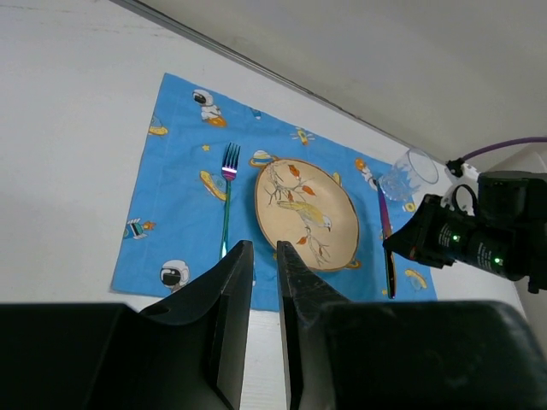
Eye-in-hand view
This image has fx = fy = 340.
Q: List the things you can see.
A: Plate, fork, knife, clear cup, blue placemat, robot arm, gripper fingers
Q: Along the viewing direction, how far away is the fork at <228, 201>? A rough figure will do.
A: Roughly 48cm from the viewpoint.
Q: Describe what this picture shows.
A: A place setting with a plate, fork, knife and clear cup is laid out on a blue astronaut-patterned placemat, with a black robot arm reaching in from the right.
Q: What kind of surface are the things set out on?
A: They are on a white tabletop, mostly on top of a patterned blue placemat.
